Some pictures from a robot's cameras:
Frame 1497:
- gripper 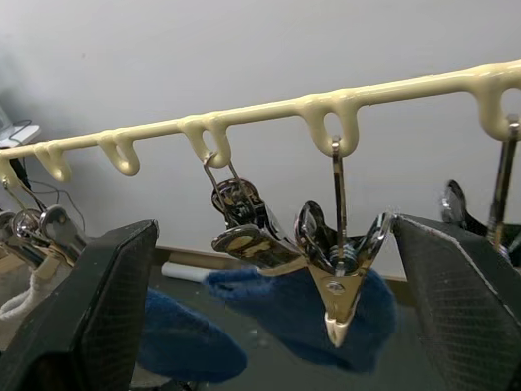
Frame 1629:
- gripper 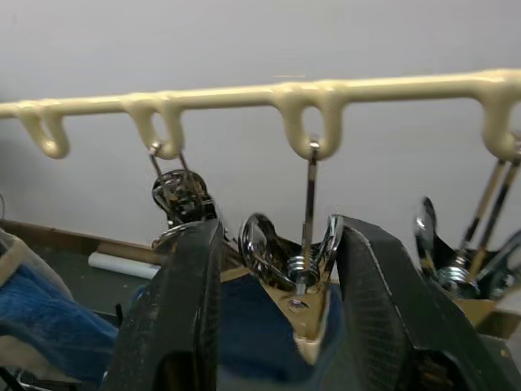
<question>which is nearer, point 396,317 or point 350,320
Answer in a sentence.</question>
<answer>Point 396,317 is nearer the lens.</answer>
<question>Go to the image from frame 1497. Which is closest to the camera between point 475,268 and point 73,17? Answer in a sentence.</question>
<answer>Point 475,268 is nearer.</answer>
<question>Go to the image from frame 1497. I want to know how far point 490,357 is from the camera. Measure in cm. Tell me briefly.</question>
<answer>6.9 centimetres, roughly.</answer>
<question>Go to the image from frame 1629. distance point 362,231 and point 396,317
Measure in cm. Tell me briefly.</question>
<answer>Just about 2.5 centimetres.</answer>
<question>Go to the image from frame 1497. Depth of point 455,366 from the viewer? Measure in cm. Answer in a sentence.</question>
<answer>It's roughly 7.9 centimetres from the lens.</answer>
